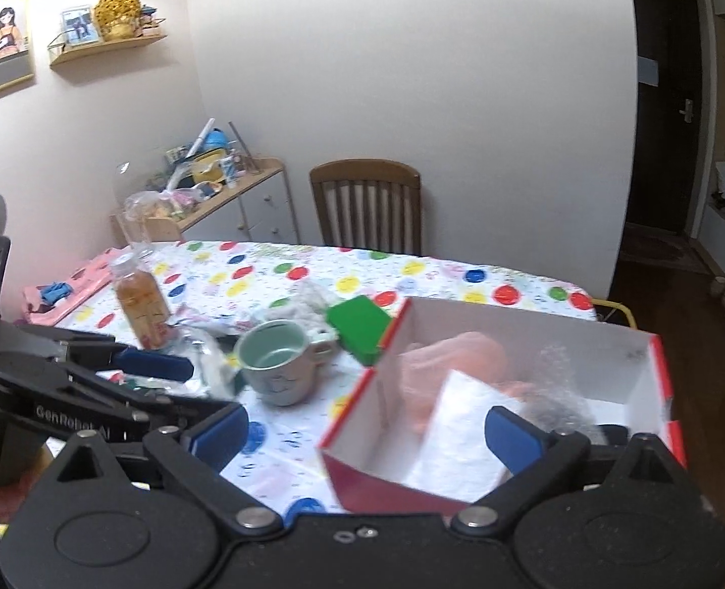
**Question:** Point (421, 440): less than 500 mm from camera? (yes/no)
**Answer:** Yes.

**Question:** Okay, point (452, 67) versus point (344, 353): which one's closer to the camera?
**Answer:** Point (344, 353).

**Question:** Point (472, 120) from point (413, 370), distance?
**Answer:** 1021 mm.

**Question:** camera to point (376, 437) distance pls
**Answer:** 341 mm.

**Question:** I want to know how far point (311, 494) is from the camera.
**Answer:** 317 mm.

